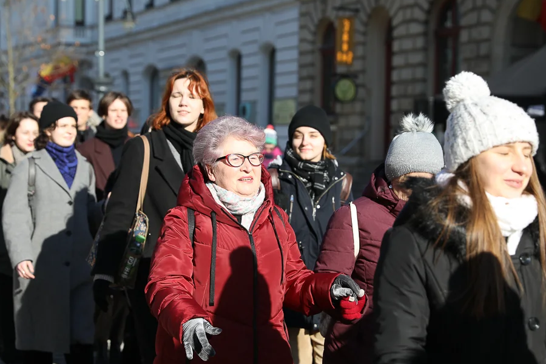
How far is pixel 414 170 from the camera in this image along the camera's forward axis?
3977 millimetres

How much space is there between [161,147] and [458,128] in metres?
2.70

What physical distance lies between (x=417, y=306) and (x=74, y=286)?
3967 millimetres

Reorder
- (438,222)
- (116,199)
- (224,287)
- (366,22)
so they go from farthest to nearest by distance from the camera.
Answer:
(366,22), (116,199), (224,287), (438,222)

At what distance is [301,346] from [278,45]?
921 inches

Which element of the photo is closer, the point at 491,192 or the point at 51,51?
the point at 491,192

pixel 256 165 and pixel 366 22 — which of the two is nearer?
pixel 256 165

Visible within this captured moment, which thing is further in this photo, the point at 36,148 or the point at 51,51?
the point at 51,51

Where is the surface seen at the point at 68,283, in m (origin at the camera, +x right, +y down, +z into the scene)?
(-1.31, 0.65, 6.13)

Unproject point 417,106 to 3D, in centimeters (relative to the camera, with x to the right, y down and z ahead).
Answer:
(266, -139, 1785)

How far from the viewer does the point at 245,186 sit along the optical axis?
376cm

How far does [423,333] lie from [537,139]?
25.7 inches

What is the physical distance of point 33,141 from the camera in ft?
22.5

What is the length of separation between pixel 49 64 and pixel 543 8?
23423mm

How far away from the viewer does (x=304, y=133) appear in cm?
571

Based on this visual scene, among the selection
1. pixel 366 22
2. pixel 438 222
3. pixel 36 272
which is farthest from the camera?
pixel 366 22

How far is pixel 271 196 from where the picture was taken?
389 centimetres

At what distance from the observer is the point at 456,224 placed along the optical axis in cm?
259

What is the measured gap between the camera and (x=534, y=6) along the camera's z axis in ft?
62.3

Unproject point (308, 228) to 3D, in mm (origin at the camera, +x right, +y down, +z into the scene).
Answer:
(197, 258, 5361)

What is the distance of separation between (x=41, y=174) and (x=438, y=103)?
11655mm

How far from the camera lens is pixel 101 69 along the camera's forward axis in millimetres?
24643

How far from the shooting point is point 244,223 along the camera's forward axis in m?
3.74
